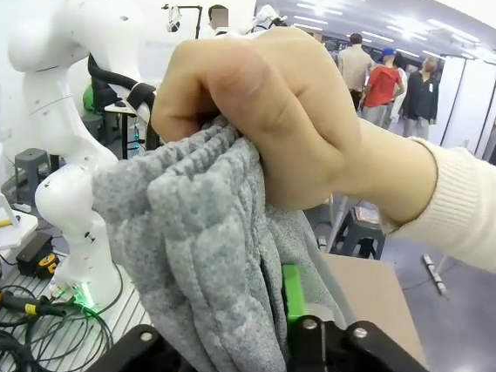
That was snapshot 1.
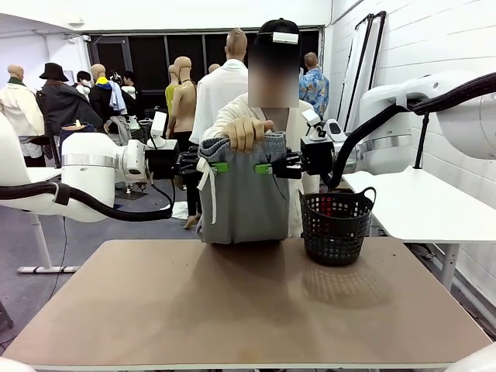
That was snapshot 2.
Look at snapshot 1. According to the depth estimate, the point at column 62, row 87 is 0.59 m from the camera.
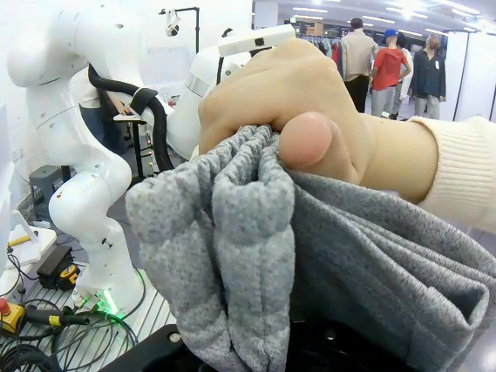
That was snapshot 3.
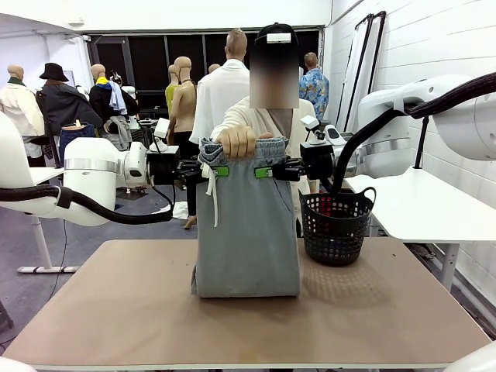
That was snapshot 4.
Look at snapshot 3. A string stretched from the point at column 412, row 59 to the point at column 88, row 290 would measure 4.32 m.
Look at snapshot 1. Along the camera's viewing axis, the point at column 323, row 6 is 5.39 m out.
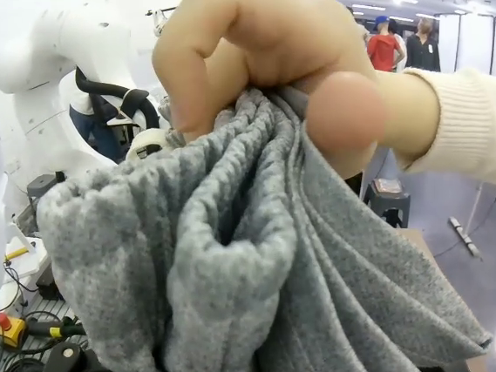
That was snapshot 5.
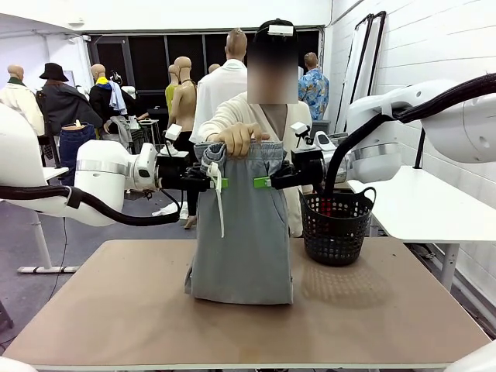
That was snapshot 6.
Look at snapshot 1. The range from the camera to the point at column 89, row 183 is 0.65 m.
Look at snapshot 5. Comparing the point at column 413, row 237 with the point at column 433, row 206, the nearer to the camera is the point at column 413, row 237.
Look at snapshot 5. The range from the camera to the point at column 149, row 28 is 2.28 m.
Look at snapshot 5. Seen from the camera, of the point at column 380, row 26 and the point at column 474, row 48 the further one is the point at column 474, row 48.
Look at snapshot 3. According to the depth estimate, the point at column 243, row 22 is 3.59 m from the camera.
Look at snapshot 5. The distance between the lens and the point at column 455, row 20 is 4.40 m.
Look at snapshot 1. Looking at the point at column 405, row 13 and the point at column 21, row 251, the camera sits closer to the point at column 21, row 251.
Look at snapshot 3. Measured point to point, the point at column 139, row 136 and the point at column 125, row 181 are 2.20 m apart.
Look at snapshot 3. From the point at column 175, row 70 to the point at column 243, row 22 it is 1.69 m.
